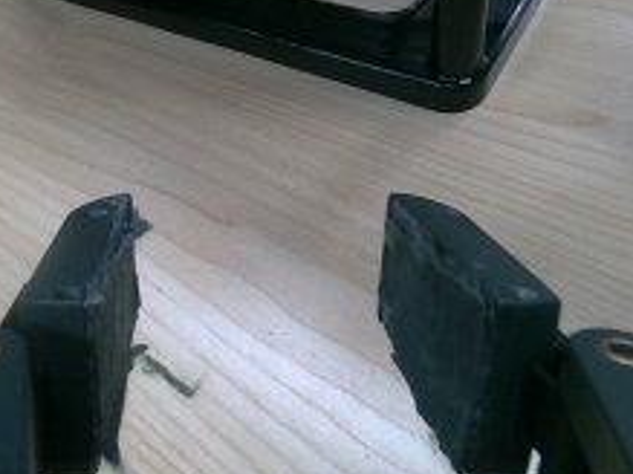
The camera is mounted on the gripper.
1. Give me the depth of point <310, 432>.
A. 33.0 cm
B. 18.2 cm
B
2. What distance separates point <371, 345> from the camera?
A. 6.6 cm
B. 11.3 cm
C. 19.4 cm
C
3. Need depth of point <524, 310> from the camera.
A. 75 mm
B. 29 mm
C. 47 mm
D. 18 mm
A
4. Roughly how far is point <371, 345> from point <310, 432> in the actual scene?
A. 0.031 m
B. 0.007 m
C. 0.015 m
A
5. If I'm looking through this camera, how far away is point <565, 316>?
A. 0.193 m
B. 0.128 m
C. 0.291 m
A
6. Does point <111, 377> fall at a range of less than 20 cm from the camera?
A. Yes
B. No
A
